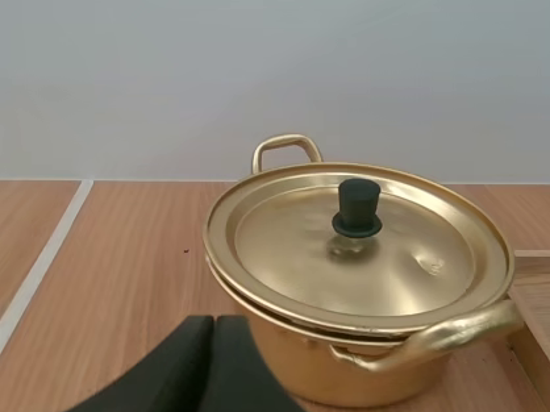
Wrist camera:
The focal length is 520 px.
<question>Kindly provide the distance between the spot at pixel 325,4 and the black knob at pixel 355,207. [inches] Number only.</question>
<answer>9</answer>
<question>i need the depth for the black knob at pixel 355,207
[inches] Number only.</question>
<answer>11</answer>
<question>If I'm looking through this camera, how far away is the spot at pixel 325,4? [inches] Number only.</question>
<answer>16</answer>
